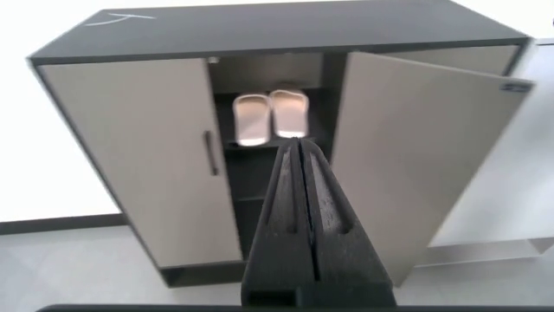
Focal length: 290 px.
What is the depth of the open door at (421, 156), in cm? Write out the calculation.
Physical size ≈ 20.7 cm
Edges: (340, 103), (466, 186)
Size in pixels = √((466 − 340)² + (186 − 103)²) = 151 px
Depth = focal length × physical size ÷ size in pixels = 290 × 20.7 ÷ 151 = 39.8 cm
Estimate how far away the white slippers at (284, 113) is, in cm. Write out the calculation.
Physical size ≈ 5.7 cm
Edges: (273, 113), (306, 113)
Size in pixels = 306 − 273 = 33 px
Depth = focal length × physical size ÷ size in pixels = 290 × 5.7 ÷ 33 = 50.1 cm
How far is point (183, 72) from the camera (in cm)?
34.2
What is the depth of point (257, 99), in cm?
51.1
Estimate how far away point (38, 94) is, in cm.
57.7
